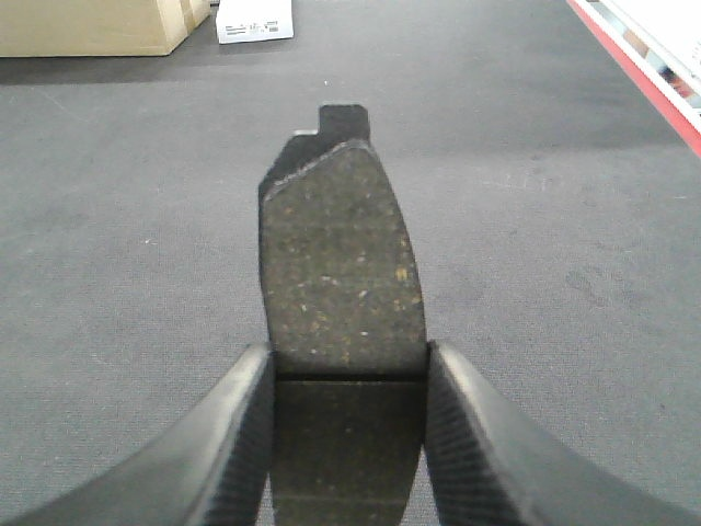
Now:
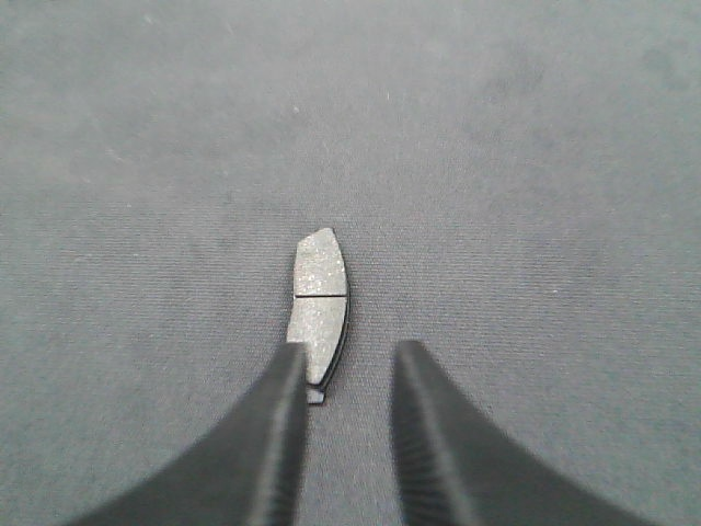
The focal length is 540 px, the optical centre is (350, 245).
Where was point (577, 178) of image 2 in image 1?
[518, 379]
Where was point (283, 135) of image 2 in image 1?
[254, 339]
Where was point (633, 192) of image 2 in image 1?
[568, 393]
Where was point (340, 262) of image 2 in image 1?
hidden
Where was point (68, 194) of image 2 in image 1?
[46, 396]
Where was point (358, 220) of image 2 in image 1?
hidden
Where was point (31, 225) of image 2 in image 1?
[5, 427]
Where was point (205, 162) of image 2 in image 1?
[180, 365]
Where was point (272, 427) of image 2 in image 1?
on the gripper
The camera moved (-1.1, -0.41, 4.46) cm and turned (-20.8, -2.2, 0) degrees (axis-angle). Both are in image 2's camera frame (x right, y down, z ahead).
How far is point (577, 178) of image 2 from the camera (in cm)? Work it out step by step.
In image 1: (518, 379)
Lens distortion: small
Without the rotation = (518, 379) rotated by (20.8, 2.2, 0) degrees = (537, 180)
Parallax in x = 537 − 577 = -40 px
Pixels from centre = 537 − 350 = 187 px
Depth = (focal length × move right − pixels from centre × move ahead) / parallax = (540 × (-1.1) − 187 × 4.46) / (-40) = (-594 − 834.02) / (-40) = -1428.02 / (-40) = 35.7 cm
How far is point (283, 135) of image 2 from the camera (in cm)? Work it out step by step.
In image 1: (254, 339)
Lens distortion: small
Without the rotation = (254, 339) rotated by (20.8, 2.2, 0) degrees = (275, 141)
Parallax in x = 275 − 283 = -8 px, too small to triangulate
Estimated depth ≈ 40.6 cm
